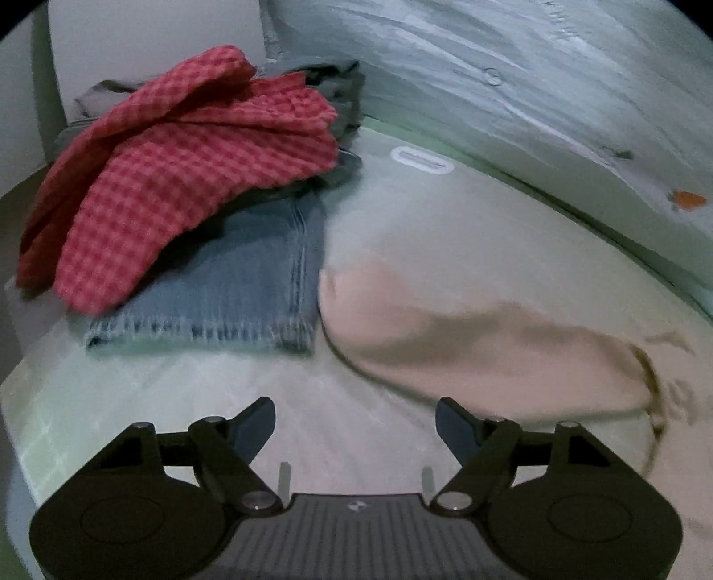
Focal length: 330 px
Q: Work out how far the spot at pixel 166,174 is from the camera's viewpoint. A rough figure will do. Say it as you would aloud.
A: Two hundred twenty-one millimetres.
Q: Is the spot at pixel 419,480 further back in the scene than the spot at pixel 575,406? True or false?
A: False.
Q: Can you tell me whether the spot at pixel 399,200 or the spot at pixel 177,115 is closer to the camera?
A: The spot at pixel 177,115.
